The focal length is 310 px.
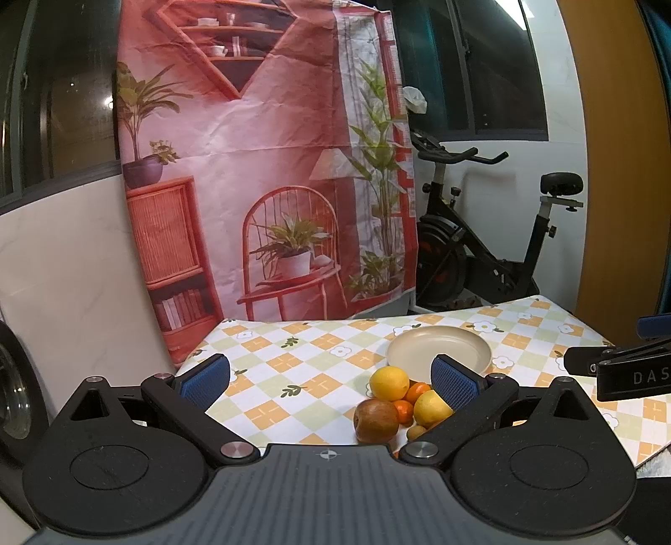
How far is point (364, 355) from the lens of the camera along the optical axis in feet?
1.973

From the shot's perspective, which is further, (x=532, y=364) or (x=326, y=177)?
(x=326, y=177)

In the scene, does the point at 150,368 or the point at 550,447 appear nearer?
the point at 550,447

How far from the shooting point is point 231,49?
30.67 inches

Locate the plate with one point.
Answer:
[438, 351]

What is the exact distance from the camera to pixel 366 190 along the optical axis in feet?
4.229

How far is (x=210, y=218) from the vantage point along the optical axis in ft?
2.991

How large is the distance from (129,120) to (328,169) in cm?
74.2

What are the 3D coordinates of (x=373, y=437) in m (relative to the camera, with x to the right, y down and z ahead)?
(0.055, 0.192, 0.361)

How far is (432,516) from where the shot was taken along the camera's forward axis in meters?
0.041

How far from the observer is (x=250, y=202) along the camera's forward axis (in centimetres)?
98.5

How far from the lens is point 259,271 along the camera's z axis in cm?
106.7

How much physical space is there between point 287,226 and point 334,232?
0.217m

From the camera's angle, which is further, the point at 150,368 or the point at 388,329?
the point at 150,368

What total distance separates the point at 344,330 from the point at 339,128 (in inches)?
32.73

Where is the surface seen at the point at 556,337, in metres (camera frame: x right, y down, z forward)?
(0.486, 0.111, 0.537)

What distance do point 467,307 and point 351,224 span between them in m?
0.896

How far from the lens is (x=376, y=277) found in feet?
4.723
